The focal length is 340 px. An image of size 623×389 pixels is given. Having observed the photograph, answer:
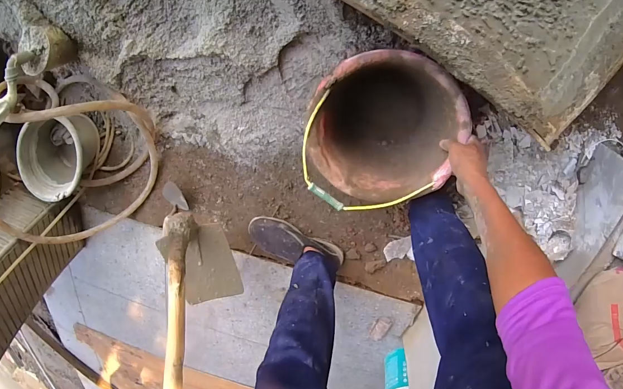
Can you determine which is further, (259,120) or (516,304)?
(259,120)

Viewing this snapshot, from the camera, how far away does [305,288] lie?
0.791 metres

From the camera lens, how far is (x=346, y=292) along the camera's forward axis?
1.045m

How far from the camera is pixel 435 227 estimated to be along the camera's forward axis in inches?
25.77

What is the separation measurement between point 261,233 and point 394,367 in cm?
68.7

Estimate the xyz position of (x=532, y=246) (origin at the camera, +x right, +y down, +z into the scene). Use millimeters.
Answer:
(282, 55, 371)

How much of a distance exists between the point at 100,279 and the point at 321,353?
104.3 centimetres

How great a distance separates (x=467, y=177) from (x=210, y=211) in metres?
0.693

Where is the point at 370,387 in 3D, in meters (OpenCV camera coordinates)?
(0.248, 0.804, 1.265)

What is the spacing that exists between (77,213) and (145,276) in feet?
1.143

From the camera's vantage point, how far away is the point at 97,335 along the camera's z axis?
54.68 inches

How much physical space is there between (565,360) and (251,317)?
42.42 inches

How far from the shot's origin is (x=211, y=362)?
133.8cm

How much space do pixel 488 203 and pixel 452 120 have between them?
0.203m

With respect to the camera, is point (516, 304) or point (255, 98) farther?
point (255, 98)

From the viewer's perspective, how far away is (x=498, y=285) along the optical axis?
1.250 ft

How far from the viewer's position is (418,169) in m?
0.674

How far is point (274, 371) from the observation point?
55.1 centimetres

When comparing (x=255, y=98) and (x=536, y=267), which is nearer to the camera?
(x=536, y=267)

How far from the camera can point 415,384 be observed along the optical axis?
0.908m

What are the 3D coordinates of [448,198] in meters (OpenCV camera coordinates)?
(0.311, 0.001, 0.744)
